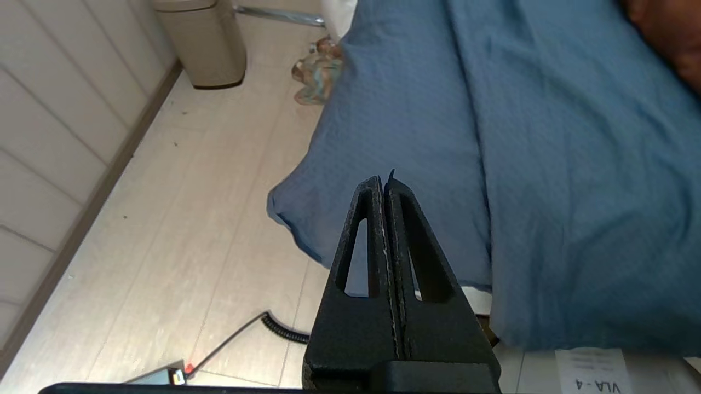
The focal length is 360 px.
Query: How far away from the viewer does the point at (x=414, y=156) sit? (in cm) A rough figure will do. Format: JSON
Result: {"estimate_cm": 31}
Query: How far away from the viewer does the point at (x=561, y=307) sit? (in cm) A rough figure will do. Format: JSON
Result: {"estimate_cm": 38}
Query: How far away from the viewer does the point at (x=241, y=277) sit? (in cm) A rough figure will do. Format: JSON
Result: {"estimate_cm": 90}
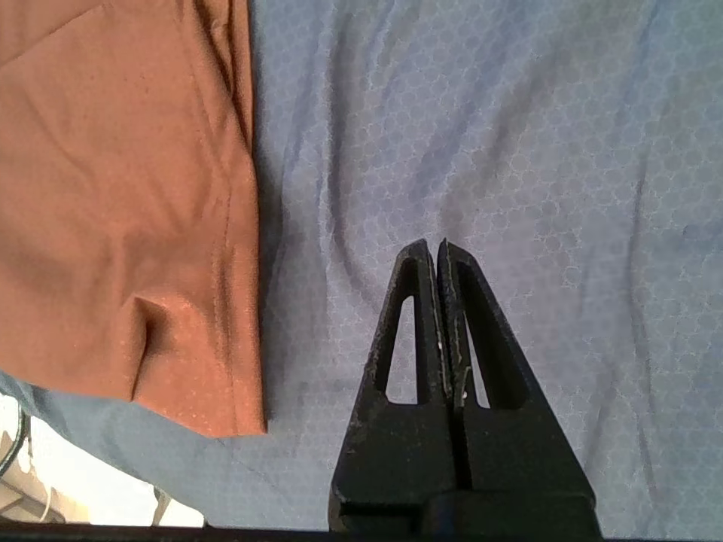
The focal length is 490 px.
Query: How far away from the viewer does the point at (x=144, y=354) sit? (in cm) A rough figure will do. Format: JSON
Result: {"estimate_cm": 30}
Query: How far away from the viewer does the point at (x=410, y=161) sit? (in cm) A rough figure will do. Format: JSON
Result: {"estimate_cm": 22}
Query: How far away from the viewer does the point at (x=586, y=34) sit? (in cm) A rough figure will do. Format: JSON
Result: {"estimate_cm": 18}
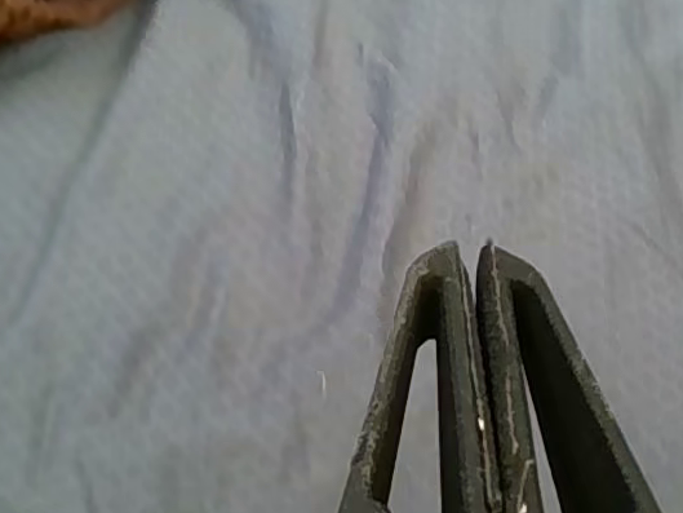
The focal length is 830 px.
Query: How far away from the viewer does the point at (x=30, y=109) sit? (in cm) A rough figure will do. Format: JSON
Result: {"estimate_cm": 33}
Query: How far away from the viewer does the point at (x=345, y=84) sit? (in cm) A rough figure will do. Format: JSON
Result: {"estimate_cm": 33}
Query: How far away from the viewer does the point at (x=434, y=94) sit? (in cm) A rough figure will do. Format: JSON
Result: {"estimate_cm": 32}
